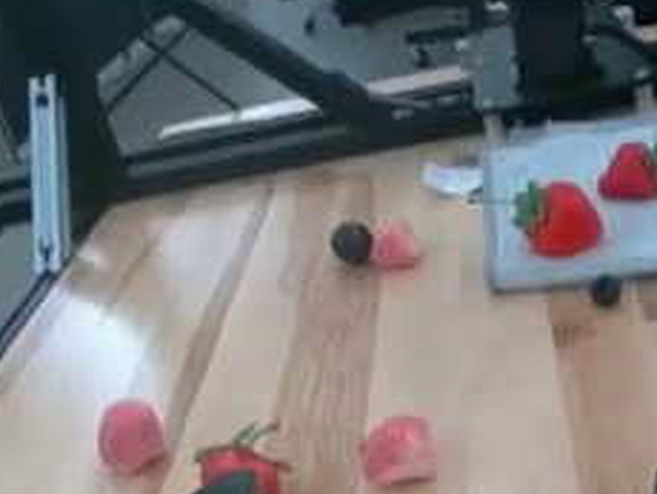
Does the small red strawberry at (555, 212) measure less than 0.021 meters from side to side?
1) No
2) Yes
1
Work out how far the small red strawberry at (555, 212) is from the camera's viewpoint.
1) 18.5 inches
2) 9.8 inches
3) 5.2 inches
1
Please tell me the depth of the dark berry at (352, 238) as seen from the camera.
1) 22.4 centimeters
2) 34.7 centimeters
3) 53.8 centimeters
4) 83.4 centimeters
3
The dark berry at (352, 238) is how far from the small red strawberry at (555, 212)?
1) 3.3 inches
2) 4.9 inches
2
